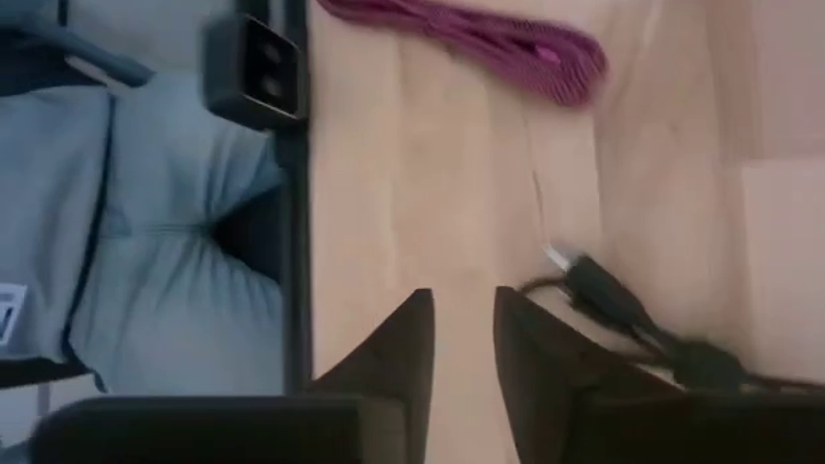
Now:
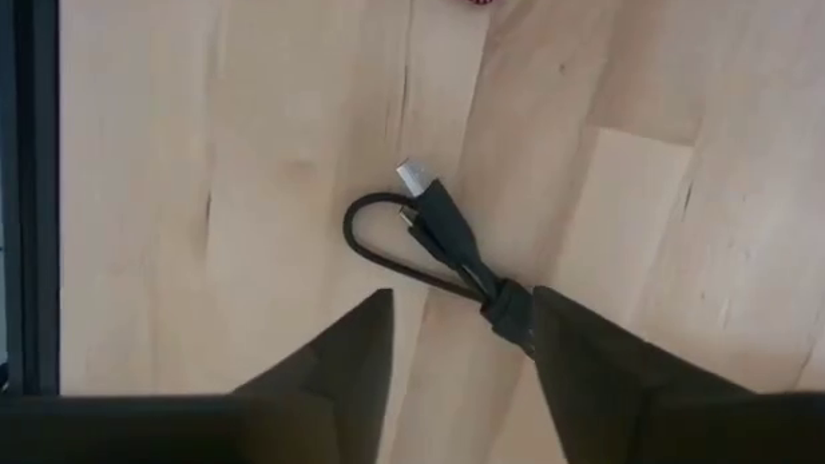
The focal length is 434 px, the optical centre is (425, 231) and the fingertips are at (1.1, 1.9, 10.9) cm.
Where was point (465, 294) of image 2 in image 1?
[651, 363]
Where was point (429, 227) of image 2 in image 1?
[588, 297]
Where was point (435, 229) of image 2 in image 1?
[593, 297]
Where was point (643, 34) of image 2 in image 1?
[748, 71]
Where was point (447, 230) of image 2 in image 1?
[606, 297]
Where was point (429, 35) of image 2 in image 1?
[547, 143]
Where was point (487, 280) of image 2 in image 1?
[668, 344]
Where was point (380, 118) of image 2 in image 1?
[522, 216]
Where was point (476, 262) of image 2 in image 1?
[649, 325]
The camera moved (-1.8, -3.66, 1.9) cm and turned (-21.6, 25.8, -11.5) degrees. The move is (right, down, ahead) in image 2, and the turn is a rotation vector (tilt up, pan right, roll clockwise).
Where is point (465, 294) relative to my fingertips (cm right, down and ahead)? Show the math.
Match in image 1: (651, 363)
Lens distortion: small
Corrected for the turn = (651, 363) rotated by (21.6, -25.8, 11.5) degrees = (422, 207)
Shift in y = 207 − 294 = -87 px
Pixels from centre = 207 − 231 = -24 px
Depth = (focal length × move down − pixels from centre × move ahead) / shift = (434 × (-3.66) − (-24) × 1.9) / (-87) = (-1588.44 − (-45.6)) / (-87) = -1542.84 / (-87) = 17.7 cm
Right of the camera = (x − centre x) × depth / focal length = (465 − 425) × 17.7 / 434 = 1.6 cm
Down from the camera = (y − centre y) × depth / focal length = (294 − 231) × 17.7 / 434 = 2.6 cm
Offset = (right, down, depth) − fingertips = (1.6, 2.6, 17.7) − (1.1, 1.9, 10.9) = (0.5, 0.7, 6.8) cm
Would closing now pinch that exact spot? no
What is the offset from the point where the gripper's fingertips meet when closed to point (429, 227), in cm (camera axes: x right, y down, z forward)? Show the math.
Match in image 1: (588, 297)
Lens distortion: small
Corrected for the turn = (588, 297) rotated by (21.6, -25.8, 11.5) degrees = (386, 141)
Shift in y = 141 − 227 = -86 px
Pixels from centre = 141 − 231 = -90 px
Depth = (focal length × move down − pixels from centre × move ahead) / shift = (434 × (-3.66) − (-90) × 1.9) / (-86) = (-1588.44 − (-171)) / (-86) = -1417.44 / (-86) = 16.5 cm
Right of the camera = (x − centre x) × depth / focal length = (429 − 425) × 16.5 / 434 = 0.2 cm
Down from the camera = (y − centre y) × depth / focal length = (227 − 231) × 16.5 / 434 = -0.2 cm
Offset = (right, down, depth) − fingertips = (0.2, -0.2, 16.5) − (1.1, 1.9, 10.9) = (-0.9, -2.1, 5.6) cm
Would closing now pinch that exact spot? no
